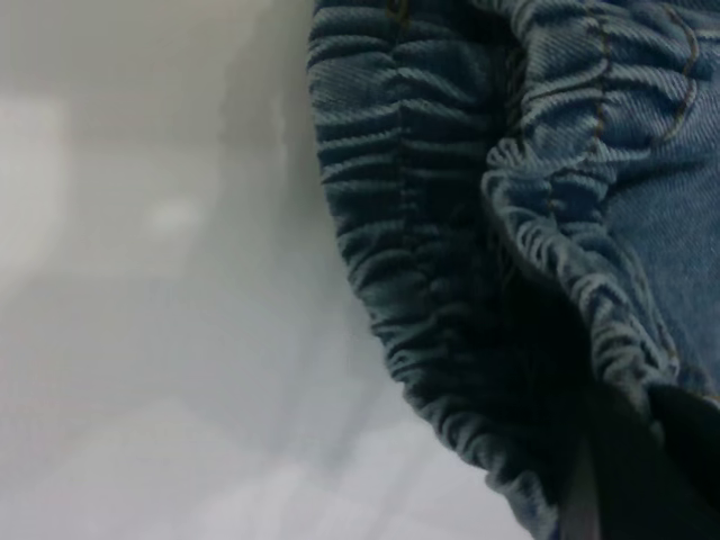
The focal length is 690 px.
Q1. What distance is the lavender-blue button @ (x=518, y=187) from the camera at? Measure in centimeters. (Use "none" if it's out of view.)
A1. none

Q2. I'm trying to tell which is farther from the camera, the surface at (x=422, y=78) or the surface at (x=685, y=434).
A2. The surface at (x=422, y=78).

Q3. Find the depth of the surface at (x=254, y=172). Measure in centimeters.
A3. 17.3 centimeters.

